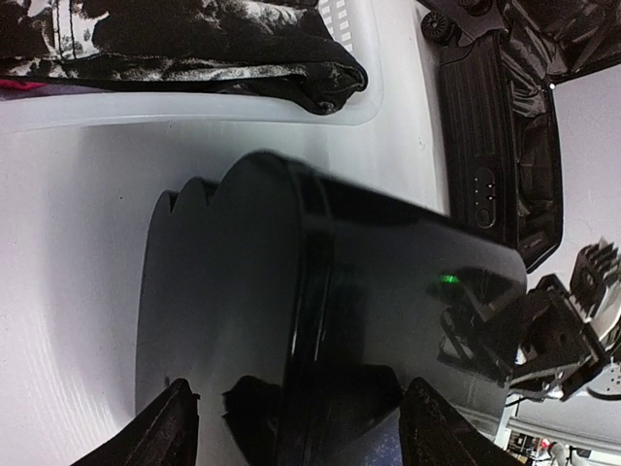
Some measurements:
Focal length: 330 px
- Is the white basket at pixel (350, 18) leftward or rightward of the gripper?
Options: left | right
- right
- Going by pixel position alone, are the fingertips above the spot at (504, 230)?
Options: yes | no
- no
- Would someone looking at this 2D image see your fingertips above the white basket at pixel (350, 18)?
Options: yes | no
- no
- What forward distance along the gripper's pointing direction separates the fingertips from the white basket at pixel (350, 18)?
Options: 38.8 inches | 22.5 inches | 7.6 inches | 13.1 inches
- 7.6 inches
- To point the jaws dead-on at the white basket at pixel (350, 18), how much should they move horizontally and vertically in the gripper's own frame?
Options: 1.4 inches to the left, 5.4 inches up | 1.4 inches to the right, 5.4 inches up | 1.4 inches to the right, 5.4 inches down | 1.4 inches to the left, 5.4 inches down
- 1.4 inches to the right, 5.4 inches up
